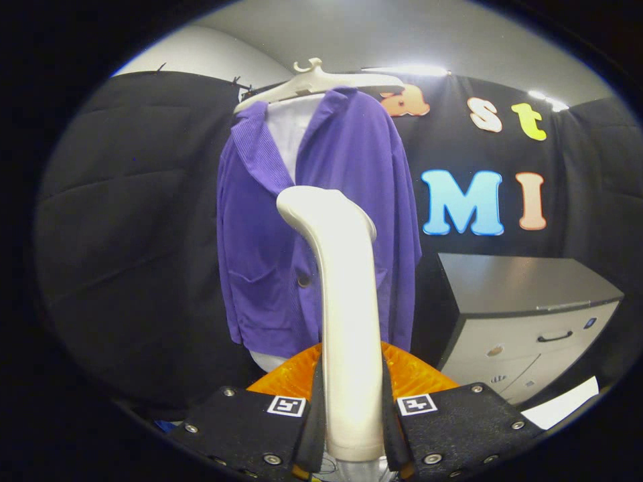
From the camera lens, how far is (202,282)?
87.6 cm

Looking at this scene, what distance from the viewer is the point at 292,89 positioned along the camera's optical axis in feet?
1.163

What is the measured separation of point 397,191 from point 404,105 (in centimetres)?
74.9

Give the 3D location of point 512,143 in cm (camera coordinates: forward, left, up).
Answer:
(59.1, -81.6, 52.2)

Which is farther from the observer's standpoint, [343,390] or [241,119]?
[241,119]

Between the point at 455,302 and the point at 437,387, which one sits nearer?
the point at 437,387

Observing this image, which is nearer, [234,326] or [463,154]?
[234,326]

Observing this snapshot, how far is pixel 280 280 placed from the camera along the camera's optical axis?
14.83 inches

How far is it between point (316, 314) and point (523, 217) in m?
0.939

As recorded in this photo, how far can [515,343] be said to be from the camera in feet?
0.762

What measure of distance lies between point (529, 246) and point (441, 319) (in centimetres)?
73.0

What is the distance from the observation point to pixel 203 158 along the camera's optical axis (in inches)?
33.27

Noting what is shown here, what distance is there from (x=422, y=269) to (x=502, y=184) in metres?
0.550

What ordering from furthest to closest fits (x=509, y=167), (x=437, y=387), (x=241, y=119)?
(x=509, y=167)
(x=241, y=119)
(x=437, y=387)

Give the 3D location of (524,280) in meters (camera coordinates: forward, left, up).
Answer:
(0.304, -0.418, -0.092)

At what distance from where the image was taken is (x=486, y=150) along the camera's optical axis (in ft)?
2.124

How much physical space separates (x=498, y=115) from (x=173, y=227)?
154.4 centimetres

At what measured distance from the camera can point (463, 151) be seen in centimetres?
68.4

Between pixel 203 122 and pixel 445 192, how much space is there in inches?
45.81

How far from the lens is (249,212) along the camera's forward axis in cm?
37.0

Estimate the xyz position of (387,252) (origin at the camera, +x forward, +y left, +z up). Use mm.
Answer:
(323, -100, -19)

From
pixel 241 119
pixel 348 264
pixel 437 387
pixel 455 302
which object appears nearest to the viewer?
pixel 437 387

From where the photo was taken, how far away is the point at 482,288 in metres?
0.316
